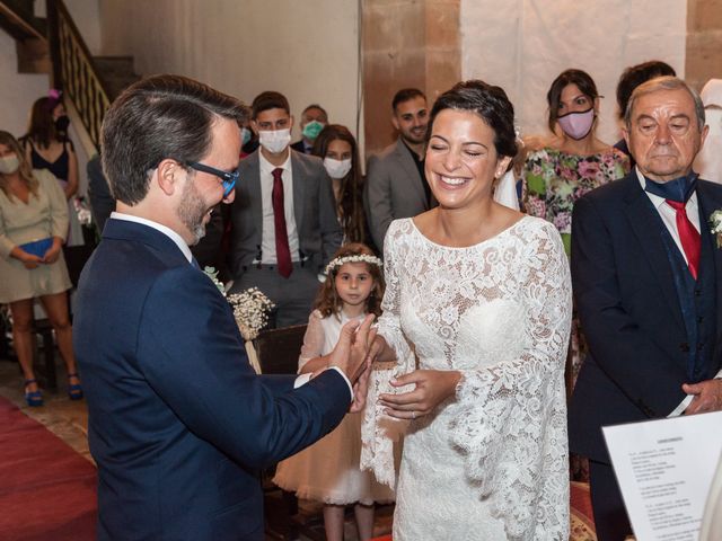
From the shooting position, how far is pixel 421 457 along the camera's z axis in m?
2.74

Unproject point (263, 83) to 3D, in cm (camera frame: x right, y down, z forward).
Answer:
(-97, -186, 932)

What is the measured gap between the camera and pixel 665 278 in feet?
9.13

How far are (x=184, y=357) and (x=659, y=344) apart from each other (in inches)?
61.4

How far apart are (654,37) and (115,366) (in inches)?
212

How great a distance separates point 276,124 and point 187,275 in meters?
3.82

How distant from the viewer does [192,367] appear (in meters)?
1.91

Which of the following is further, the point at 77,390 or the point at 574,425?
the point at 77,390

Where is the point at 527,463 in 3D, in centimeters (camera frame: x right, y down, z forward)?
(45, 52, 253)

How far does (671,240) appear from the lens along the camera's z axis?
2824 mm

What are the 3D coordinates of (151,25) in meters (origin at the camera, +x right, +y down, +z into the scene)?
(-2.65, -3.10, 11.84)

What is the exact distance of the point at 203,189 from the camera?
2.07m

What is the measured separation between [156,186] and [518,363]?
106 centimetres

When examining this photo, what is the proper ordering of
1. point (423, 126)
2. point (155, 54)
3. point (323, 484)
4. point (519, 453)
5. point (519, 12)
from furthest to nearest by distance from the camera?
point (155, 54)
point (519, 12)
point (423, 126)
point (323, 484)
point (519, 453)

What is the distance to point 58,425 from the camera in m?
6.54

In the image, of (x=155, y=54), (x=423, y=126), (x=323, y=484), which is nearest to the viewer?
(x=323, y=484)

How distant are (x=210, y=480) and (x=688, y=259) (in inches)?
63.2

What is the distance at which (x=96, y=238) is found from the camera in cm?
849

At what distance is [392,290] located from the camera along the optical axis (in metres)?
2.91

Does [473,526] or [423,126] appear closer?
[473,526]

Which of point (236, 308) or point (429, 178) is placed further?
point (236, 308)

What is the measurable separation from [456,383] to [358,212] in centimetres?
402

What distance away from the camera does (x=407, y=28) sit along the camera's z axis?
698 centimetres
